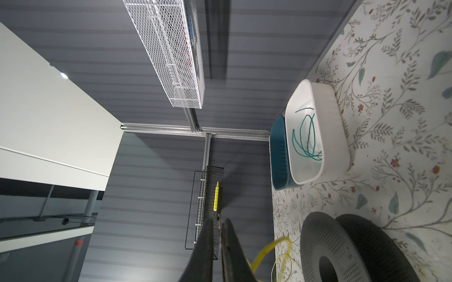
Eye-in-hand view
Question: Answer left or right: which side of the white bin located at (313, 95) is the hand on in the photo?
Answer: left

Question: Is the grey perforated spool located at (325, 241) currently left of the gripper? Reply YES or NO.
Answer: NO

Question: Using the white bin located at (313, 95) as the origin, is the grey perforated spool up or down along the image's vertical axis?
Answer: down

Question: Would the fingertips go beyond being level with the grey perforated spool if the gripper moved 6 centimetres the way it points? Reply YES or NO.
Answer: NO

